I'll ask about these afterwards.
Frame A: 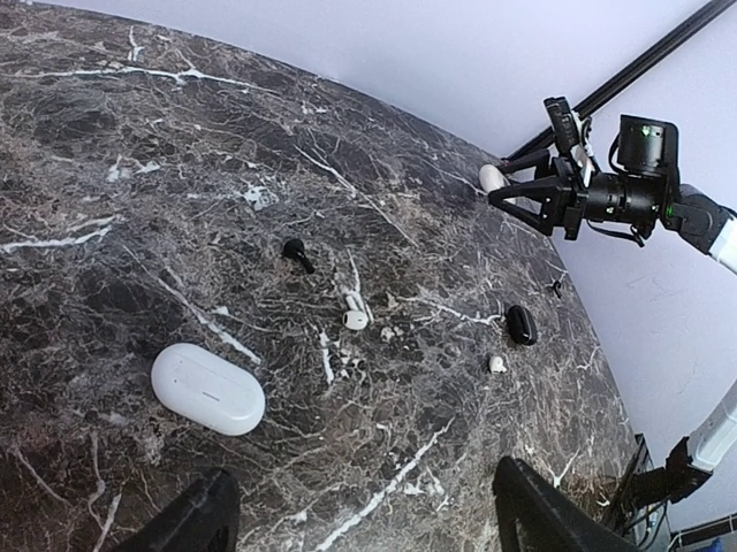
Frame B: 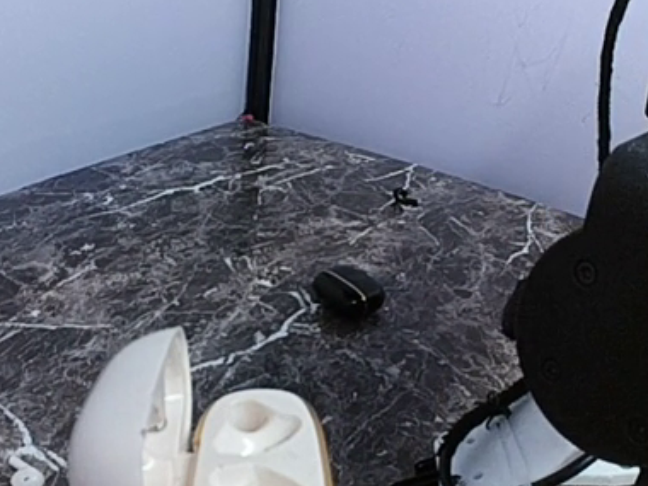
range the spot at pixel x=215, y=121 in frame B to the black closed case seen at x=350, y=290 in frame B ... 22 inches
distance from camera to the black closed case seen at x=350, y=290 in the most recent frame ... 17 inches
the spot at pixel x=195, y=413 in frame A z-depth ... 7 inches
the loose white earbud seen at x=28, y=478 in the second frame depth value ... 10 inches
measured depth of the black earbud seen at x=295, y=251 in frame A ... 12 inches
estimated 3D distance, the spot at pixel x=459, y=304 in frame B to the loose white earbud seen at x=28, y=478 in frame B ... 14 inches
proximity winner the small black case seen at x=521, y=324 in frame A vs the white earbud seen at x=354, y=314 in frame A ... the white earbud
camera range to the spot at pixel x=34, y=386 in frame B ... 13 inches
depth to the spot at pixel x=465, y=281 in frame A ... 18 inches
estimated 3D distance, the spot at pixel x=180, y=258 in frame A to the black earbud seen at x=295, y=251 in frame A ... 3 inches
